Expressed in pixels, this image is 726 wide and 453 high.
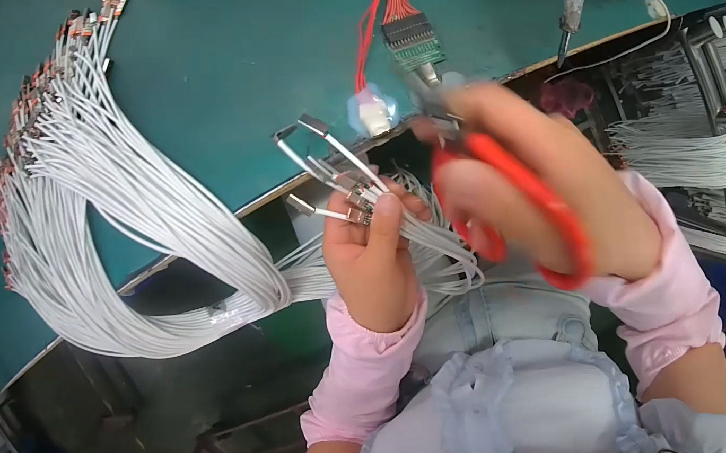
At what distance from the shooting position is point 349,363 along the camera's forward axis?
0.854 ft

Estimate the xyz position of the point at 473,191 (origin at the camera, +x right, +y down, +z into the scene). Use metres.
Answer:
(0.040, -0.013, 0.114)

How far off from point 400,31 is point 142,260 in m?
0.288

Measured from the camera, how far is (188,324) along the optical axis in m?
0.335

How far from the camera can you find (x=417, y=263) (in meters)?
0.394

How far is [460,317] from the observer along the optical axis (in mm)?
353

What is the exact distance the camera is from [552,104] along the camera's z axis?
0.844 metres

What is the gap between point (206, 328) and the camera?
34.5cm

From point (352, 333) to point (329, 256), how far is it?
63 millimetres

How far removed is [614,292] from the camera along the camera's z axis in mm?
138

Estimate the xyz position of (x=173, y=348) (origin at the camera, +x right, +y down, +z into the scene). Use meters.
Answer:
(-0.227, 0.146, 0.321)

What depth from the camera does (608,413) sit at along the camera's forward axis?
0.516 ft

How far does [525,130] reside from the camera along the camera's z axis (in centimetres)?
10.9

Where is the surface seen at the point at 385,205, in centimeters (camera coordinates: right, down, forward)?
(1.4, -1.4, 21.2)
